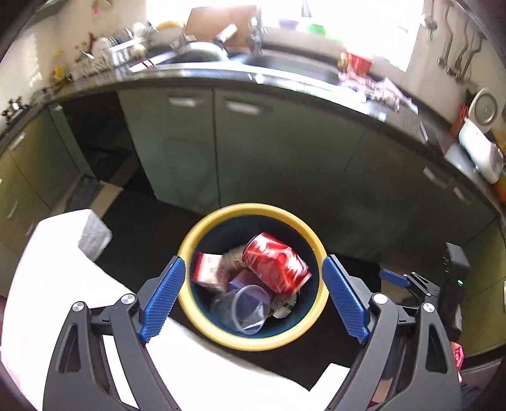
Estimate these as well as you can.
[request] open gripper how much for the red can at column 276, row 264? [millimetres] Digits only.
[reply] 70
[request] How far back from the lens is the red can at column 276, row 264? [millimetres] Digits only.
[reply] 284
